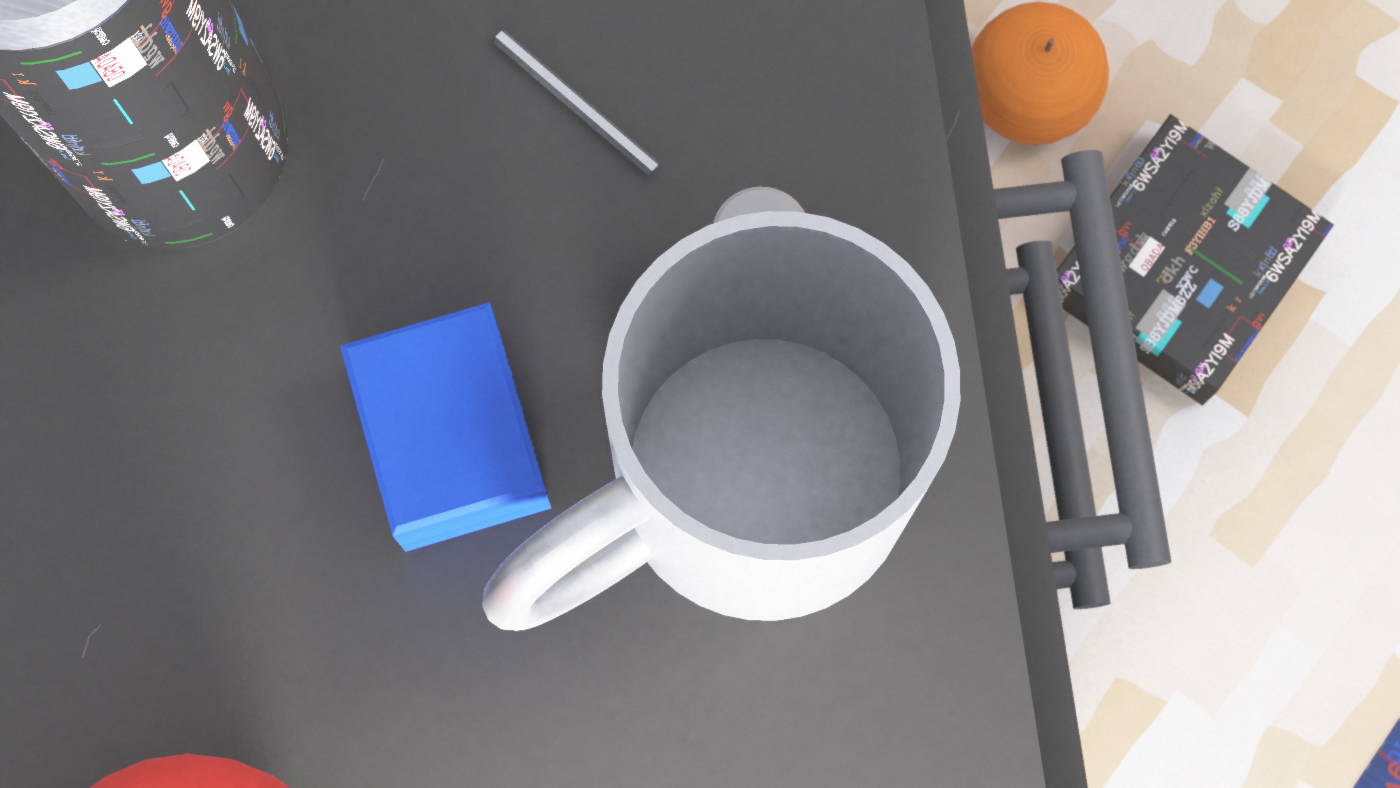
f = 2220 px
Which is closer to the camera if you compare the box at (1200, 256) and the mug at (754, 426)? Answer: The mug, by the look of it.
Can you estimate how far the spot at pixel (70, 445) is from the block at (445, 427) in meters? Answer: About 0.093m.
Guess how far the block at (445, 427) is from the lens. Use meters. Answer: 0.488m, roughly.
Is the spot at pixel (903, 725) less than 0.3m out from the lens? True or false? Answer: False
What's the depth of the spot at pixel (916, 430) in this frame in meters? Answer: The spot at pixel (916, 430) sits about 0.473m away.
Guess how far the spot at pixel (70, 445) is from the lens. Use meters. Answer: 0.513m or so.
What distance separates the spot at pixel (78, 517) from the camera in meters? Answer: Approximately 0.509m.
Depth of the spot at pixel (1068, 90) from the viewer in meters? Answer: The spot at pixel (1068, 90) sits about 0.923m away.
